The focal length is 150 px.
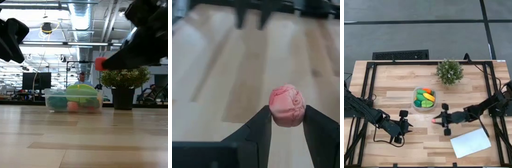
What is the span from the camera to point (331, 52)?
325mm

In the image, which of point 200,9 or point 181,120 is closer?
point 181,120

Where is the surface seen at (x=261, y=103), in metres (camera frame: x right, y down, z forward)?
(0.009, 0.029, 0.224)

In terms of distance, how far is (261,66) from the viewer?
0.285 meters

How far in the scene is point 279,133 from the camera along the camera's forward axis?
191 mm

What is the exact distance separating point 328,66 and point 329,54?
4.6cm

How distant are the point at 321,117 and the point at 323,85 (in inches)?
7.49

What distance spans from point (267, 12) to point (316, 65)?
15.1cm

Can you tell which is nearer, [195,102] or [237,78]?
[195,102]

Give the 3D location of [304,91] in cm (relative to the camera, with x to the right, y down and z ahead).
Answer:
(8.0, 1.3, 24.1)

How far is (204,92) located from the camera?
0.238 m

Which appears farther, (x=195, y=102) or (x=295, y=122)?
(x=195, y=102)

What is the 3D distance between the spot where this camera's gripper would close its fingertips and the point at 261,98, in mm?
125

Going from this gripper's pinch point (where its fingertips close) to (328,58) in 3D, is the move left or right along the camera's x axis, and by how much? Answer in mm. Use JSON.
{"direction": "right", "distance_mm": 132}

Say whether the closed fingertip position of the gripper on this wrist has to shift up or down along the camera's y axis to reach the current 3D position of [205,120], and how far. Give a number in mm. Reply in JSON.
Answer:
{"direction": "down", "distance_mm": 28}

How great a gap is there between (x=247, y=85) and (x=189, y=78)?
0.094 m

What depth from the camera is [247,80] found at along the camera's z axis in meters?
0.258

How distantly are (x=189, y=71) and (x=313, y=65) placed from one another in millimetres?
227

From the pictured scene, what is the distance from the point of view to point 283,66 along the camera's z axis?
0.938 ft

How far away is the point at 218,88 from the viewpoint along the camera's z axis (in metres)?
0.244

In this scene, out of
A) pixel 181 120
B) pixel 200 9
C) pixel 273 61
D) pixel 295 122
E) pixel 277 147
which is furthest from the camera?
pixel 200 9

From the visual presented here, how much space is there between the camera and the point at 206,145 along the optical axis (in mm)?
36

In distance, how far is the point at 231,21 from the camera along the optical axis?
0.416 metres

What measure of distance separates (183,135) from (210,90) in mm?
74

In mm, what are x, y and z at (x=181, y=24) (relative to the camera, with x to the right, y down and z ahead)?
(-180, -144, 392)

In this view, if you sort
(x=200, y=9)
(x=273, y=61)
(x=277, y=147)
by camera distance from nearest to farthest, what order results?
(x=277, y=147) < (x=273, y=61) < (x=200, y=9)

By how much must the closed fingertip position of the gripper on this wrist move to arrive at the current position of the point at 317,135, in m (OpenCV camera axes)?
(0.009, 0.007, -0.033)
